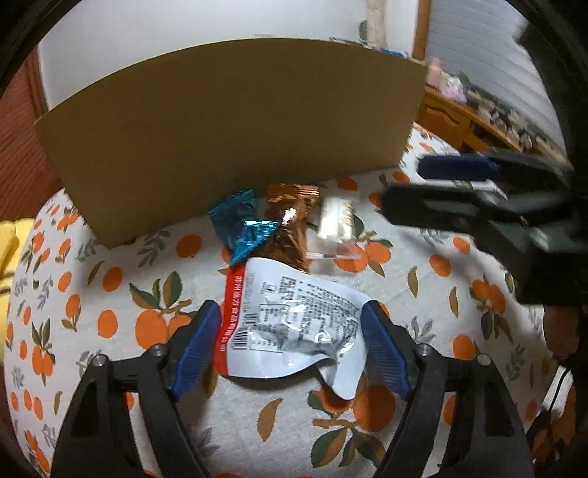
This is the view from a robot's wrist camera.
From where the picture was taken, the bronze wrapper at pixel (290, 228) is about 13 cm away.
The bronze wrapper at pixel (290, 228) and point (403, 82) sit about 14 cm from each other.
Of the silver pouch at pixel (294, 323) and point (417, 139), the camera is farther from point (417, 139).
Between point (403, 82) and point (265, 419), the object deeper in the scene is point (403, 82).
